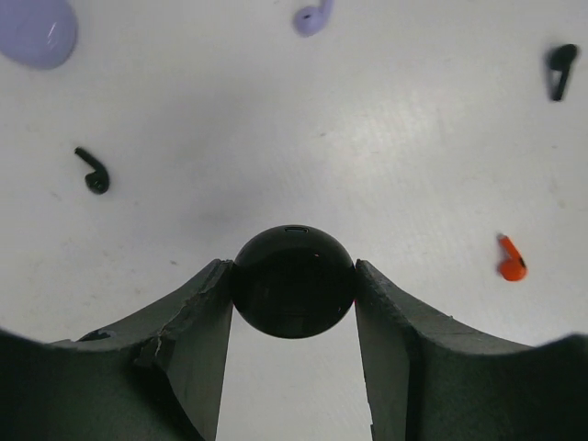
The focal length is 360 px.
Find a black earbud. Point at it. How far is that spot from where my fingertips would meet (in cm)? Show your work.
Where the fingertips would meet: pixel (294, 267), depth ≈ 14.9 cm
Black earbud: pixel (96, 179), depth ≈ 23.3 cm
Forward = object depth - fingertip depth = 23.3 - 14.9 = 8.4 cm
Right of the fingertips ≈ -12.9 cm
Down from the fingertips ≈ -4.7 cm
Total distance = √(forward² + right² + down²) = √(8.4² + (-12.9)² + (-4.7)²) = 16.1 cm
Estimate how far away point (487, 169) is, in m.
0.240
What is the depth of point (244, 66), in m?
0.224
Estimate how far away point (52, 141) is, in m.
0.233
